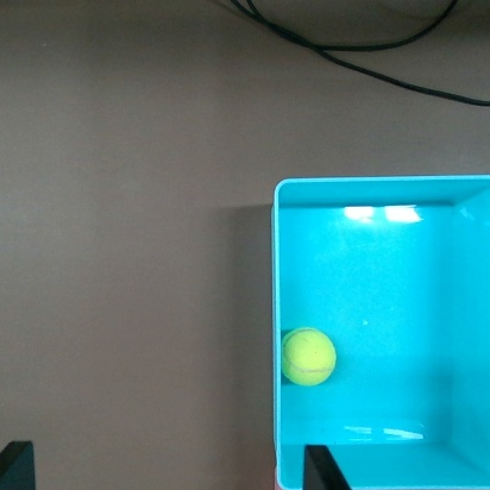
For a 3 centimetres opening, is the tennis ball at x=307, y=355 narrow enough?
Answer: no
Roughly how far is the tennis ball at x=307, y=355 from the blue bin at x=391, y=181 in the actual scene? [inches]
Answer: About 7.8 inches apart.
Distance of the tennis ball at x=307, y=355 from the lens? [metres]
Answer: Approximately 0.499 metres.
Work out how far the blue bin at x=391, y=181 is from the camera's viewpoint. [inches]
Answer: 17.8 inches or so.
